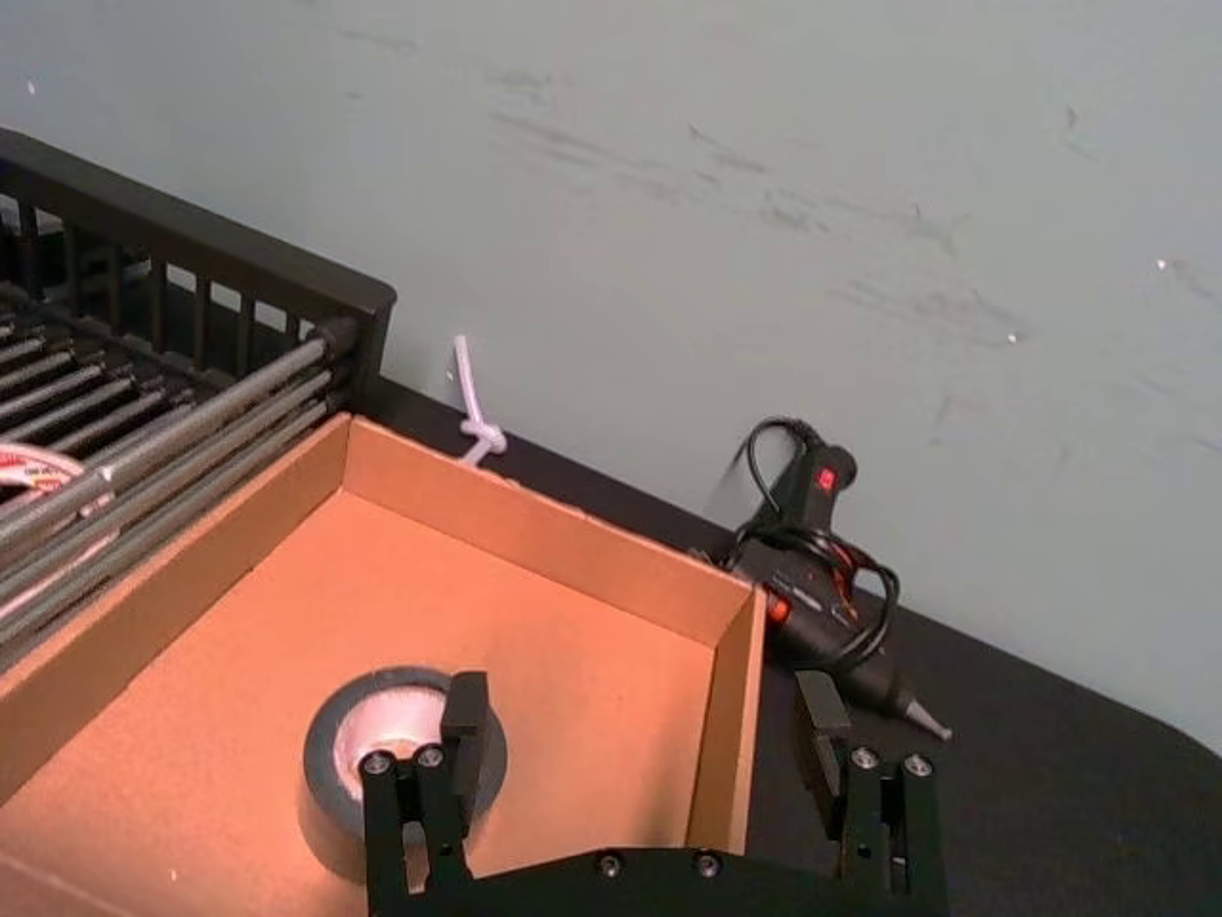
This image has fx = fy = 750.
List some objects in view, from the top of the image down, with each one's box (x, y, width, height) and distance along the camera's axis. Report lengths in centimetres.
1. black dish rack: [0, 130, 395, 309]; 35.2 cm
2. cardboard box: [0, 416, 764, 499]; 22.1 cm
3. gray duct tape roll: [298, 667, 210, 216]; 23.4 cm

